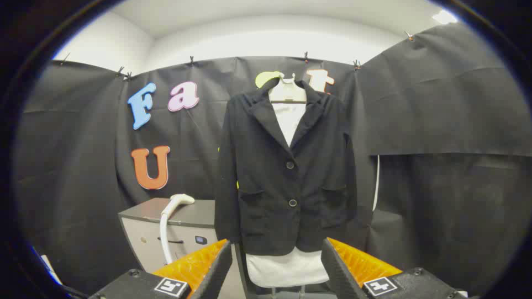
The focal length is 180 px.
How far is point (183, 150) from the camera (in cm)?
90.5
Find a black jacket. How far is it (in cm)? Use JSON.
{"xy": [289, 208], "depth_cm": 49.5}
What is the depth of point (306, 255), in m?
0.494
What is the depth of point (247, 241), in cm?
47.7
